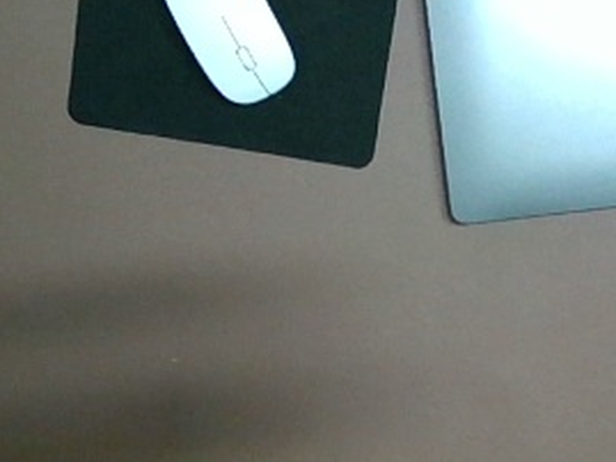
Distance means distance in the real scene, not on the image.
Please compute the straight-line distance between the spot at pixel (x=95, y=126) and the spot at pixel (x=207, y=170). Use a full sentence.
distance from the spot at pixel (x=95, y=126) to the spot at pixel (x=207, y=170) is roughly 80mm

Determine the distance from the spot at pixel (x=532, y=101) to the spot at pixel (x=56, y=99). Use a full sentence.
Taking depth into account, the spot at pixel (x=532, y=101) and the spot at pixel (x=56, y=99) are 316mm apart.

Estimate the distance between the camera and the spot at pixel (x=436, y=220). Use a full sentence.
From where the picture was taken, the spot at pixel (x=436, y=220) is about 590mm away.

